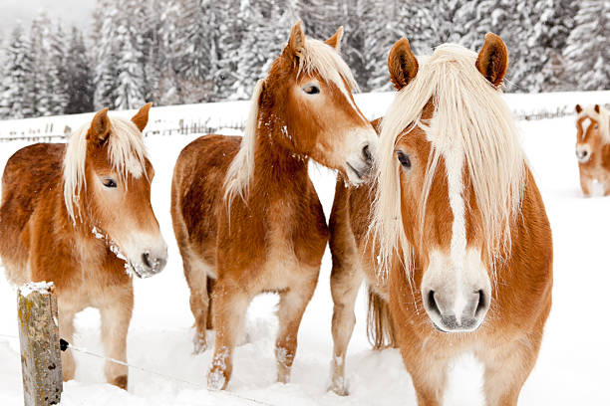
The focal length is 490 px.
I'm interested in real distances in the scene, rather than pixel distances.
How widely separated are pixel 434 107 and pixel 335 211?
238 centimetres

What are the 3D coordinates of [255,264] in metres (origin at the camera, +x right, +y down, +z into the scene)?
(-0.37, 0.46, 3.64)

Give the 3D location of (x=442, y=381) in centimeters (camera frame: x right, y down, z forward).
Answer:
(76, 100, 270)

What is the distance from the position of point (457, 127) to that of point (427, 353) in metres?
1.26

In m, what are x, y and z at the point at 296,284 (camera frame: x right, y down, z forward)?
(-0.07, 0.64, 3.85)

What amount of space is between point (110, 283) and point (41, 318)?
1219 millimetres

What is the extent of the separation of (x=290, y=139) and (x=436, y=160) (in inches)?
72.4

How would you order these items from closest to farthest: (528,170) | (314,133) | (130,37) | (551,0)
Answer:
(528,170), (314,133), (551,0), (130,37)

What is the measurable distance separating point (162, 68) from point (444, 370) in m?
44.1

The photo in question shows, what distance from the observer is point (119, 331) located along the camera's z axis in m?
3.74

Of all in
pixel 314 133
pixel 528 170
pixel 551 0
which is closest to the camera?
pixel 528 170

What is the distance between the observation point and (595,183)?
11336 millimetres

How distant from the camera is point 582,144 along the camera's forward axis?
11336mm

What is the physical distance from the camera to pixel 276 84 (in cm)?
364

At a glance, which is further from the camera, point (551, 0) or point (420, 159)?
point (551, 0)

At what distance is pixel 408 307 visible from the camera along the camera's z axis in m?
2.57

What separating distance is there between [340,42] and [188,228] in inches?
90.0

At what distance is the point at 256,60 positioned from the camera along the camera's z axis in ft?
108

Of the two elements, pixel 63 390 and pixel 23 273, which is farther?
pixel 23 273

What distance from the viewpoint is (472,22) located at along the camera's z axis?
3008 centimetres

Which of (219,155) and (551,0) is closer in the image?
(219,155)

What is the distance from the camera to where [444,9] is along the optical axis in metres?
33.0

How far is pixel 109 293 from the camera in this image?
366cm
